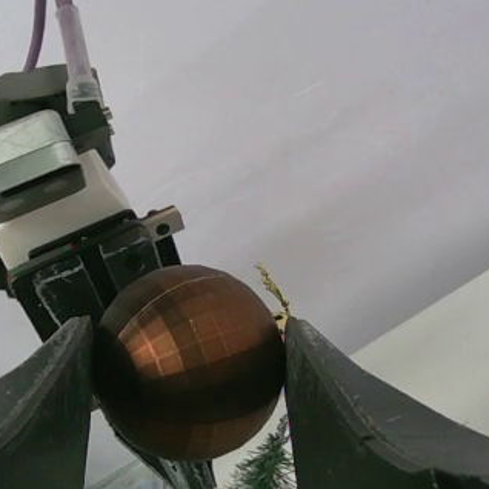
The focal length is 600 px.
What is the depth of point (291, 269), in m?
0.822
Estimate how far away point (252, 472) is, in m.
0.194
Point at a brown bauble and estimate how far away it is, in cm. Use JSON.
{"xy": [189, 362], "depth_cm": 13.1}
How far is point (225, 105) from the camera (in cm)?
73.1
